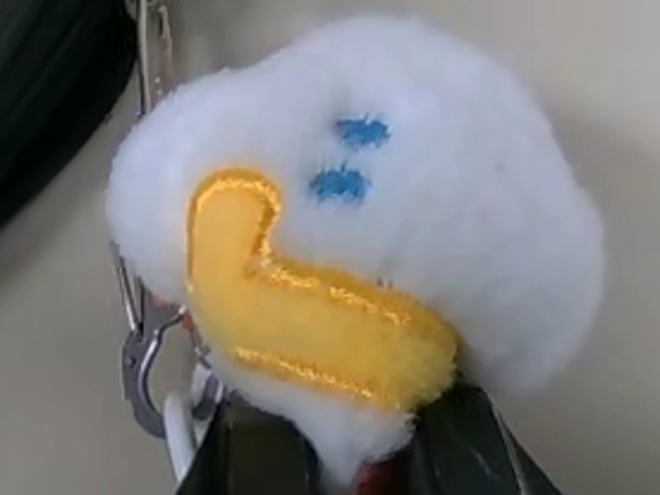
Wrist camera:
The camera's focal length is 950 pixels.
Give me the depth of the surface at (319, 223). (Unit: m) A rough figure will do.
0.08 metres
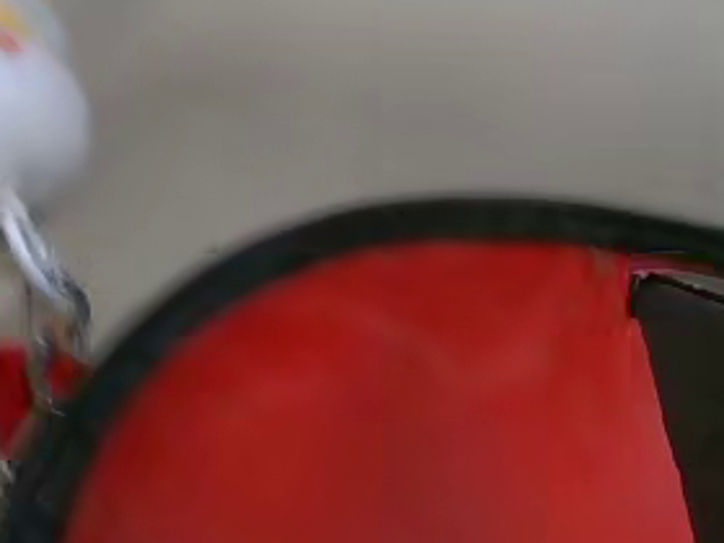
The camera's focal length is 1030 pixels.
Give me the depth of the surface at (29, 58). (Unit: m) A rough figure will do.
0.20 metres
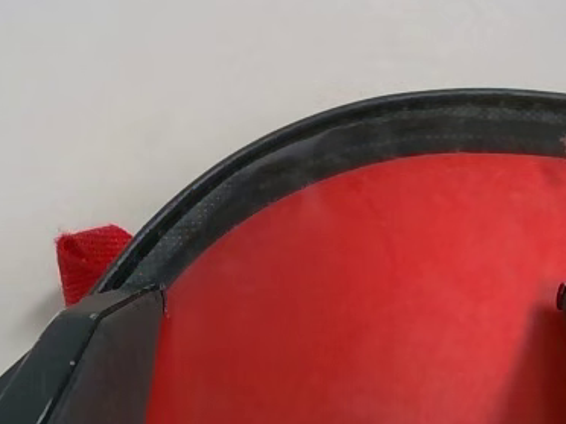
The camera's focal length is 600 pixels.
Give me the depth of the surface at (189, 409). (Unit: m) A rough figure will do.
0.10 metres
